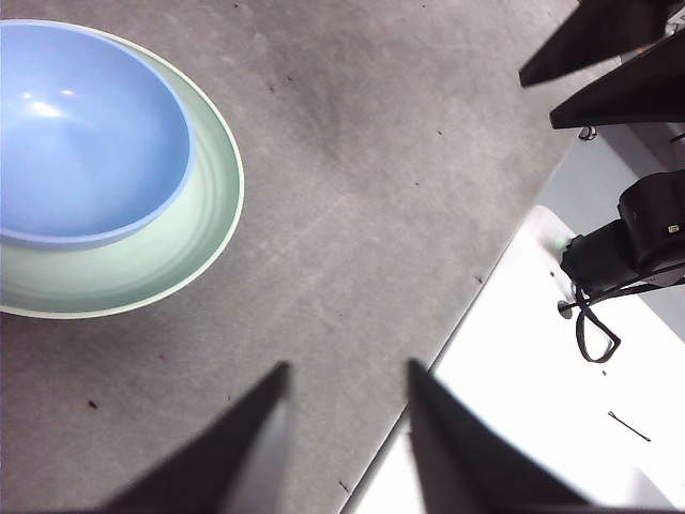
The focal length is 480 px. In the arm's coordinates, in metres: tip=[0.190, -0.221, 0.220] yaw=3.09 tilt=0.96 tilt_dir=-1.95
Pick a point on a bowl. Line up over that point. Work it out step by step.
Bowl: at (91, 133)
Where the gripper would land: (208, 468)
Offset right in the picture ≈ -0.106 m
Offset up in the picture ≈ 0.190 m
Picture right, in the arm's axes = (cos(yaw), sin(yaw)) = (cos(3.09), sin(3.09)) = (-0.999, 0.052)
Picture up, in the arm's axes = (-sin(yaw), cos(yaw)) = (-0.052, -0.999)
Move = offset right · picture right + offset up · picture up = -0.106 · (-0.999, 0.052) + 0.190 · (-0.052, -0.999) = (0.096, -0.195) m
Goal = tip + move = (0.190, -0.221) + (0.096, -0.195) = (0.286, -0.416) m
Length of the move = √(0.096² + (-0.195)²) = 0.217 m
Already lined up (within 0.02 m)? 0.217 ≥ 0.02, so no
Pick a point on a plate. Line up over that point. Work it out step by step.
Plate: at (162, 258)
Where the gripper would land: (208, 468)
Offset right in the picture ≈ -0.049 m
Offset up in the picture ≈ 0.115 m
Picture right, in the arm's axes = (cos(yaw), sin(yaw)) = (cos(3.09), sin(3.09)) = (-0.999, 0.052)
Picture up, in the arm's axes = (-sin(yaw), cos(yaw)) = (-0.052, -0.999)
Move = offset right · picture right + offset up · picture up = -0.049 · (-0.999, 0.052) + 0.115 · (-0.052, -0.999) = (0.043, -0.117) m
Goal = tip + move = (0.190, -0.221) + (0.043, -0.117) = (0.233, -0.338) m
Length of the move = √(0.043² + (-0.117)²) = 0.125 m
Already lined up (within 0.02 m)? 0.125 ≥ 0.02, so no
